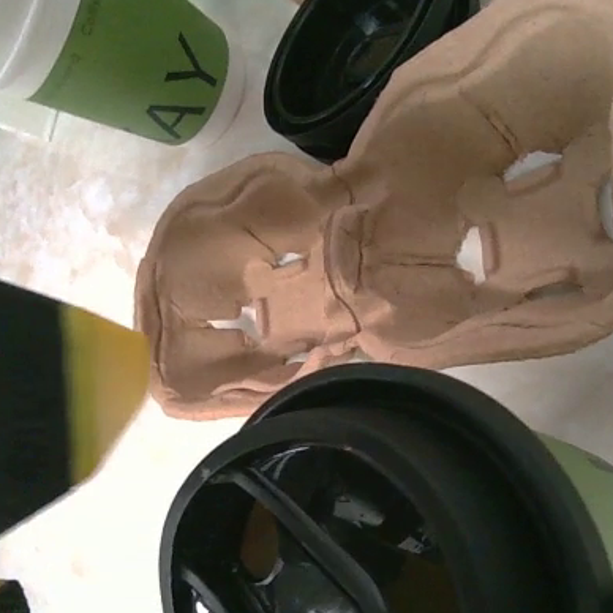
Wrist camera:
Operator: In top-left-origin pixel coordinates, would checking whether the y of the black lid @ (387, 574) is below the y of the brown pulp cup carrier @ (338, 255) numerically return true?
Robot: no
Operator: If the camera's view of one object were obstructed by the other after lining them up, which would be doing the obstructing, the black lid @ (387, 574) or the brown pulp cup carrier @ (338, 255)?
Robot: the black lid
Operator: Moving straight at a fixed speed, which of the black lid @ (387, 574) or the brown pulp cup carrier @ (338, 255) would take the camera more seconds to touch?
Robot: the brown pulp cup carrier
